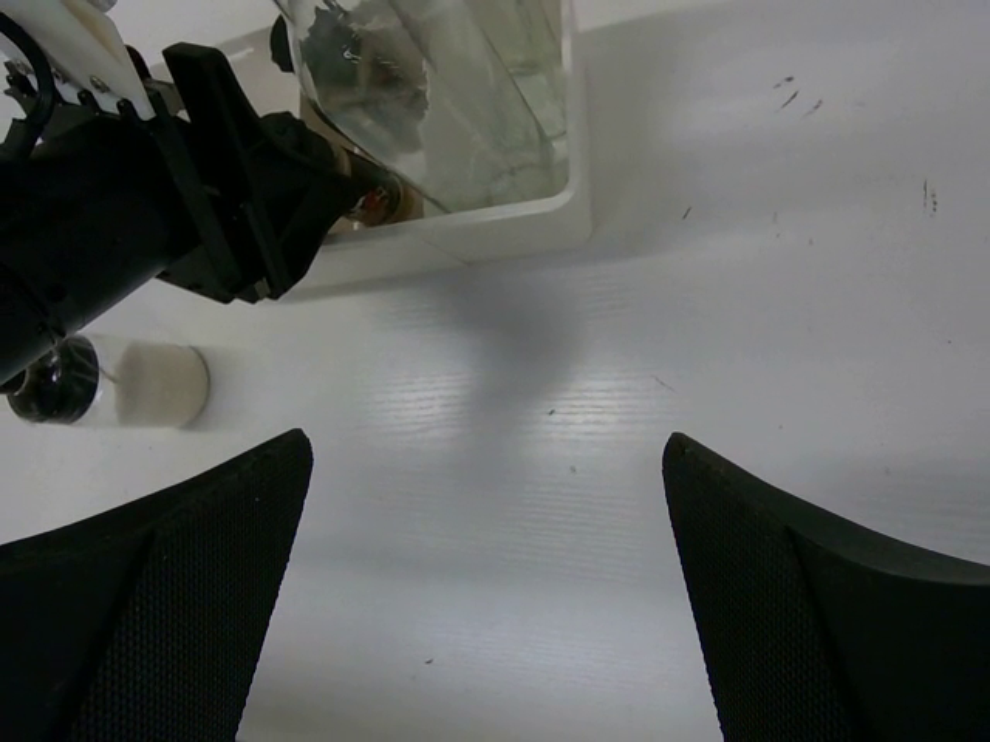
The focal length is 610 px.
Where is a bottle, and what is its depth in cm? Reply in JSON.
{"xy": [98, 379], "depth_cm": 38.3}
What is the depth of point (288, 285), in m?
0.263
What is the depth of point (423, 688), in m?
0.376
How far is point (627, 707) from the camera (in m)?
0.331
